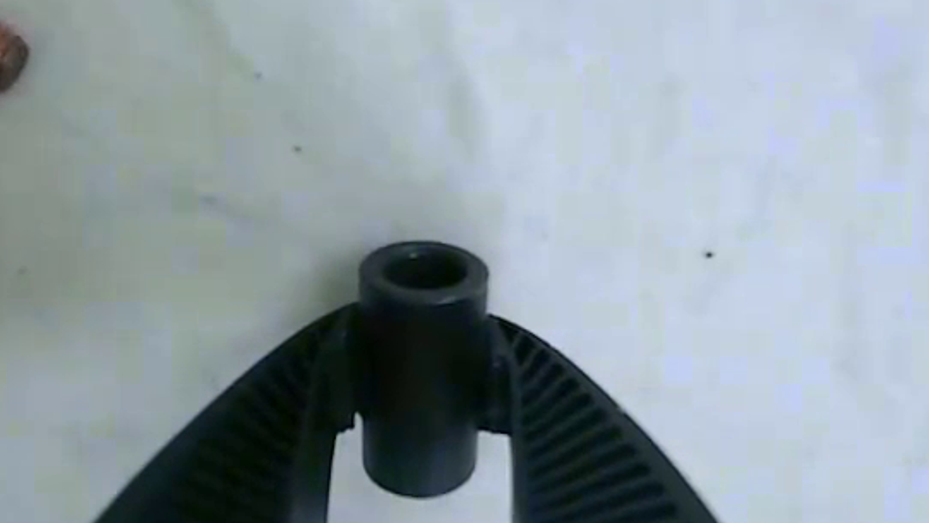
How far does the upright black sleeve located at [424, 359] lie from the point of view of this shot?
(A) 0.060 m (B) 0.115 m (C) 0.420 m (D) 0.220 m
B
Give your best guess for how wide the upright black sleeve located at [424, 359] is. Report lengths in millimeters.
22 mm
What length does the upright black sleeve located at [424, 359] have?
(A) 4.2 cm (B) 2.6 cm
A
